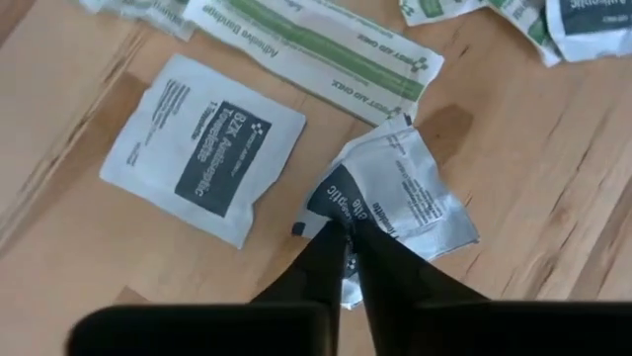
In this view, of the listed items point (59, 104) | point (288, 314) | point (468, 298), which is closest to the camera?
point (288, 314)

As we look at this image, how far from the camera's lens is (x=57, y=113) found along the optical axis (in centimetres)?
8.8

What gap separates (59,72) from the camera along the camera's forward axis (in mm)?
88

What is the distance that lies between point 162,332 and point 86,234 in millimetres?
72

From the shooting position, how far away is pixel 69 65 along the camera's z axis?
3.46 inches

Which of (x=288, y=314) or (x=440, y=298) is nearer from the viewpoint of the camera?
(x=288, y=314)

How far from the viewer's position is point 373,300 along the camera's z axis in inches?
3.27

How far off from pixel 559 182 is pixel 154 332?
10.2 centimetres

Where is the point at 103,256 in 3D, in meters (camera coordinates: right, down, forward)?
(-0.061, 0.022, 0.089)

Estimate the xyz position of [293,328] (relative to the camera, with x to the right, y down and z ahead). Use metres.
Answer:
(-0.003, 0.017, 0.036)

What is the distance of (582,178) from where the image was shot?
0.089 meters

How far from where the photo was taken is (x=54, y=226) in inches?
3.50

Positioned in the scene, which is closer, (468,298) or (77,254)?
(468,298)

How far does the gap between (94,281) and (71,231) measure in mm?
15

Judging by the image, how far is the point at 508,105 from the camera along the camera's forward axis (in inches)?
3.49

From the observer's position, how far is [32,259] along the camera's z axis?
0.089 m

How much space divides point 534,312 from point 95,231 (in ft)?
0.335
